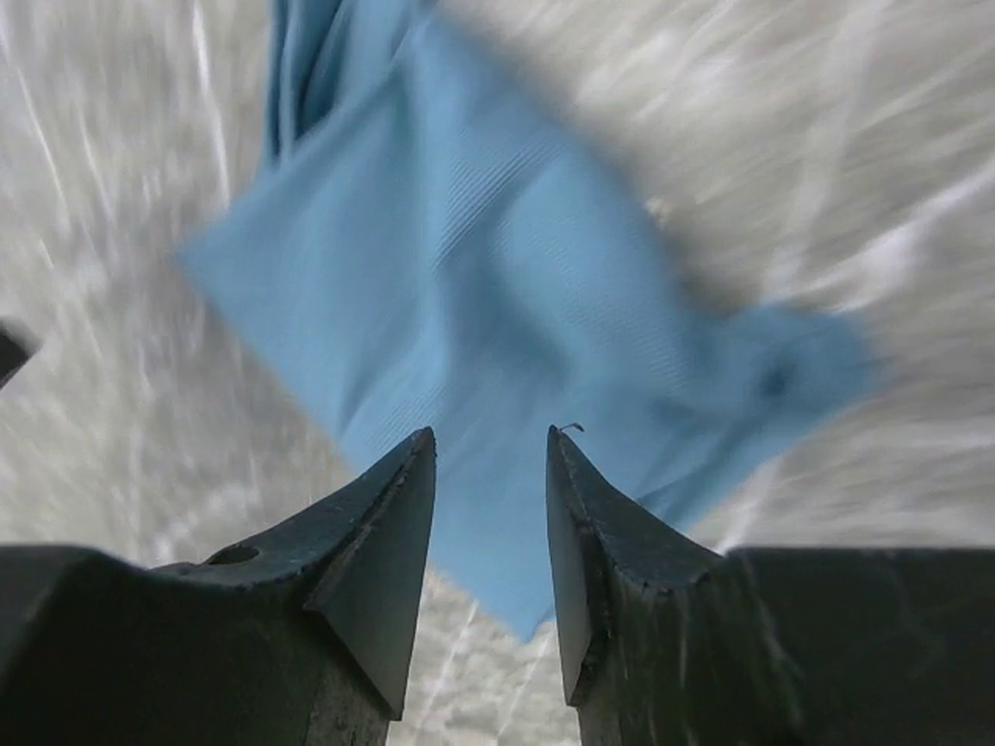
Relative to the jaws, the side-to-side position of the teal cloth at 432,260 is 20 mm left.
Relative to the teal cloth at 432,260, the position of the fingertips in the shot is lower.
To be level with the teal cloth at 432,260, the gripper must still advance 70 mm.
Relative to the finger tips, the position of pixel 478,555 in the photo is lower.
